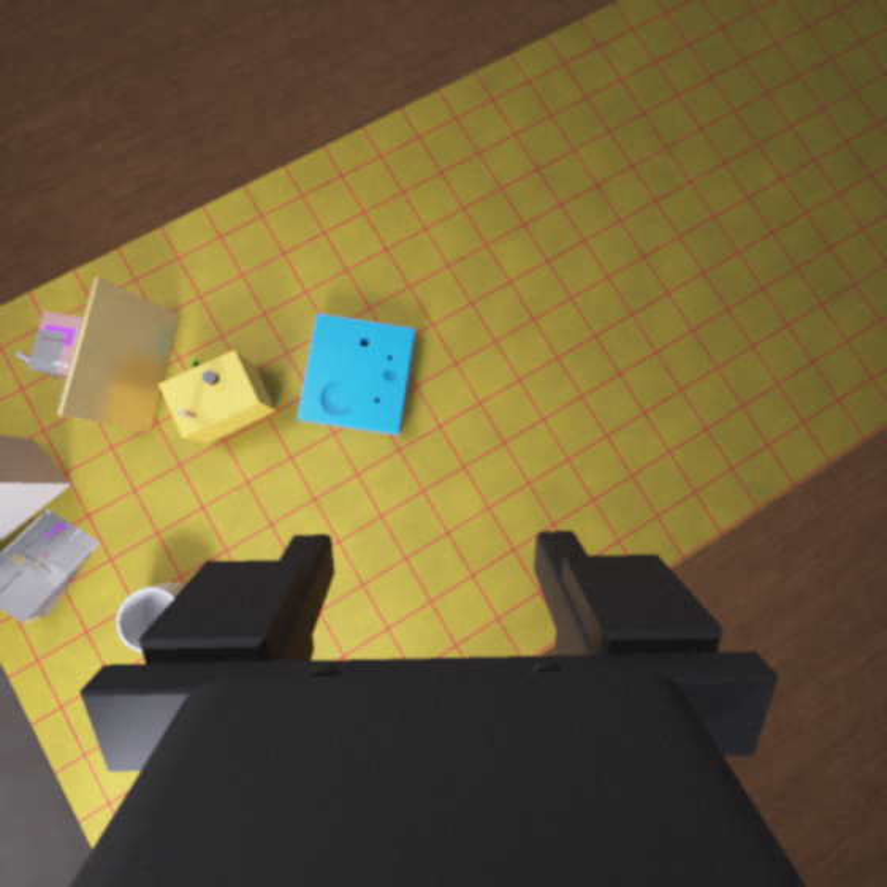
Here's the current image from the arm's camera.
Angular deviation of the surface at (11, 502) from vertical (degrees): 0
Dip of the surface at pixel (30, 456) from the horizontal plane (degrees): 90
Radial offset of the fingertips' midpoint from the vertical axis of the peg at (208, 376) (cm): 24
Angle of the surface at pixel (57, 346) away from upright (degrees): 90
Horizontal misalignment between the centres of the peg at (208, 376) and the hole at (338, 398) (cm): 11
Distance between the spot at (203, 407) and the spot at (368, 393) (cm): 15
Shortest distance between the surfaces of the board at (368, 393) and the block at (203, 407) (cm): 3
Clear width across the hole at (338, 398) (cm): 4
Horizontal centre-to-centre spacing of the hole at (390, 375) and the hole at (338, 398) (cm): 6
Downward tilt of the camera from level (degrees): 83
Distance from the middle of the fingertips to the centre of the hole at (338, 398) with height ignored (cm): 14
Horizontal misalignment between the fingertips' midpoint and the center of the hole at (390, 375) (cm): 14
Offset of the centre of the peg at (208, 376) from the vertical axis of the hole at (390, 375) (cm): 16
